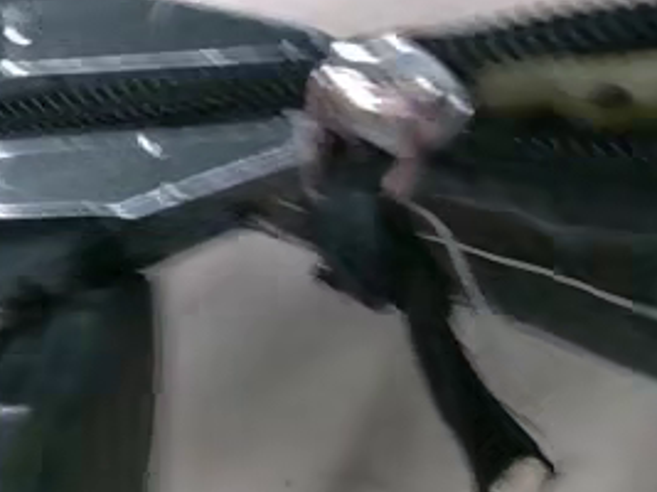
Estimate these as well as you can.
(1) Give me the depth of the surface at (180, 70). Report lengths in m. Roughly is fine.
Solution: Approximately 0.09 m.
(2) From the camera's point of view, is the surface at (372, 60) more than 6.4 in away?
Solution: no
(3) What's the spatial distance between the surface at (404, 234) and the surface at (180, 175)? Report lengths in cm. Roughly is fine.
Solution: Approximately 2 cm.
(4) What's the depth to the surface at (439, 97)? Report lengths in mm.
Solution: Somewhere near 84 mm.
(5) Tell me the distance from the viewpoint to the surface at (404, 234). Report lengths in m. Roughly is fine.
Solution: Somewhere near 0.09 m.
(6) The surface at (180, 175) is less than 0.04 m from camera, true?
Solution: no
